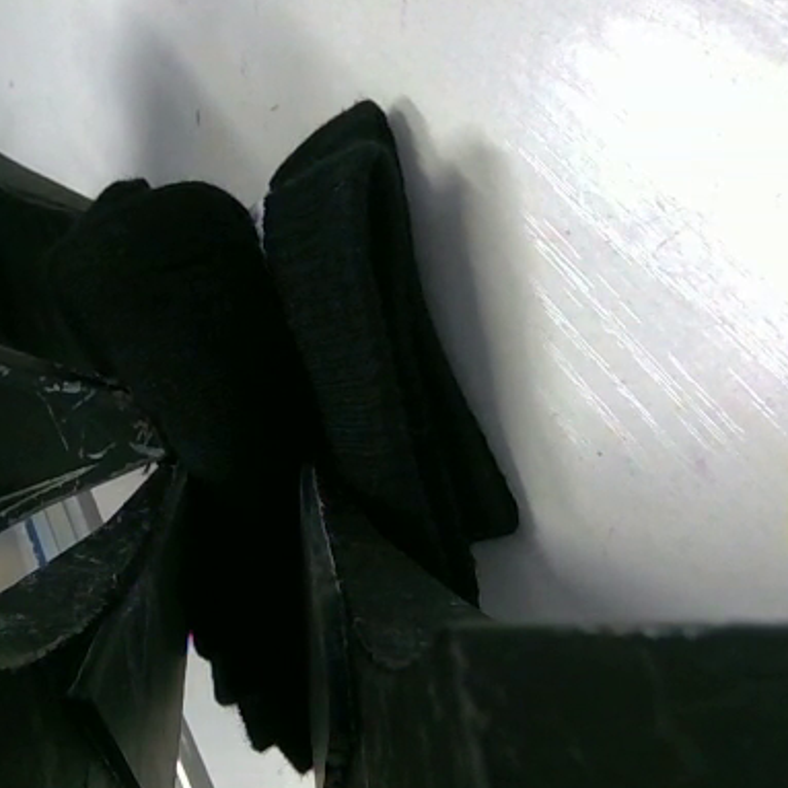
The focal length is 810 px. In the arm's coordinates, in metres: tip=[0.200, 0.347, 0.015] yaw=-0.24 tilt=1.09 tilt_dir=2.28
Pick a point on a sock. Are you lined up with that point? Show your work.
Sock: pixel (408, 445)
Where the gripper would land if lowered straight down: (309, 454)
Offset right in the picture ≈ 0.039 m
Offset up in the picture ≈ 0.019 m
Picture right, in the arm's axes = (cos(yaw), sin(yaw)) = (cos(-0.24), sin(-0.24)) = (0.971, -0.238)
Picture up, in the arm's axes = (-sin(yaw), cos(yaw)) = (0.238, 0.971)
Move = offset right × picture right + offset up × picture up = 0.039 × (0.971, -0.238) + 0.019 × (0.238, 0.971) = (0.042, 0.009) m
Goal = tip + move = (0.200, 0.347) + (0.042, 0.009) = (0.242, 0.356) m
Length of the move = √(0.042² + 0.009²) = 0.043 m
Lined up (within 0.02 m)? 0.043 ≥ 0.02, so no
